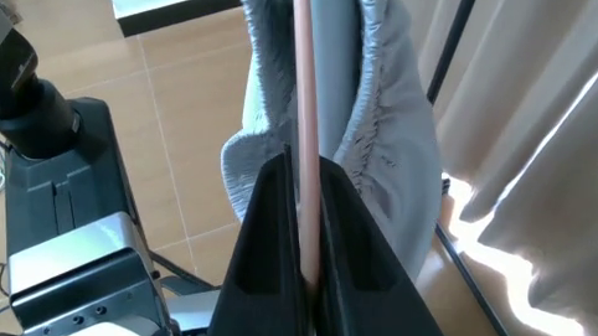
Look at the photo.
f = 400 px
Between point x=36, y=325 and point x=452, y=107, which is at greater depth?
Point x=452, y=107 lies farther out.
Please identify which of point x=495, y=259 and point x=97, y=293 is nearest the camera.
point x=97, y=293
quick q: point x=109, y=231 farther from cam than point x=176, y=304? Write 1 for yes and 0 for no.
0
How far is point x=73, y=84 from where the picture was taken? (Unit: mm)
I'd say 1636 millimetres.
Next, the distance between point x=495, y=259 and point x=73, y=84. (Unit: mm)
Somewhere around 1683 millimetres.
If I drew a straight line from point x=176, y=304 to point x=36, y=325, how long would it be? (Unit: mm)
I'd say 431 millimetres.
